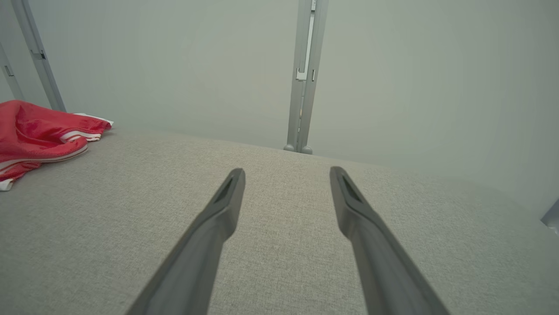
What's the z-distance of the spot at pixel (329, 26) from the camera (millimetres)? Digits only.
602
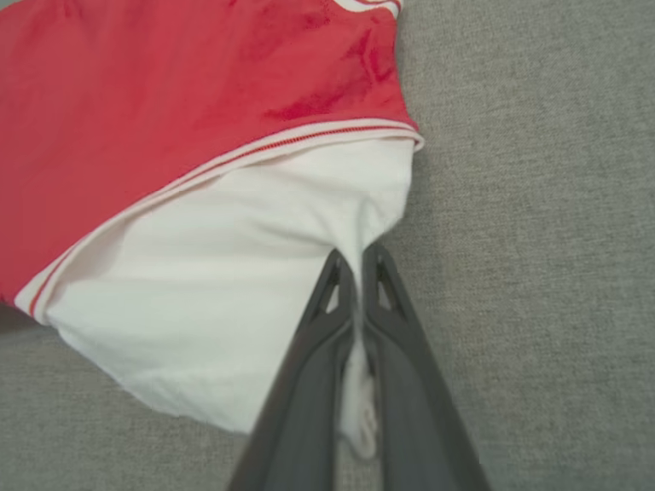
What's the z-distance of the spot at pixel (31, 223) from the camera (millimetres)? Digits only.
218
